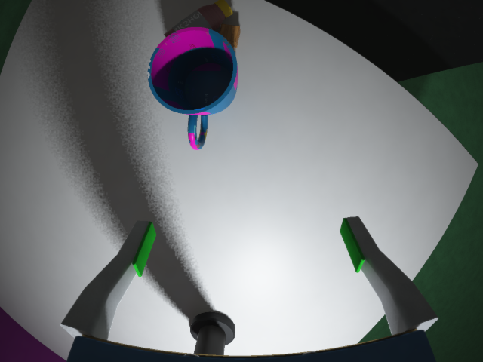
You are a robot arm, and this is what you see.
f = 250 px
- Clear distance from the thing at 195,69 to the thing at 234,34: 1.0 in
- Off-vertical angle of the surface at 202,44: 2 deg
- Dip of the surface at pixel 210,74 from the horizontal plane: 0 deg
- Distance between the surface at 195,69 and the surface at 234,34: 3.1 in
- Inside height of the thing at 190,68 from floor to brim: 4.7 in
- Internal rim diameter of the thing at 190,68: 3.4 in
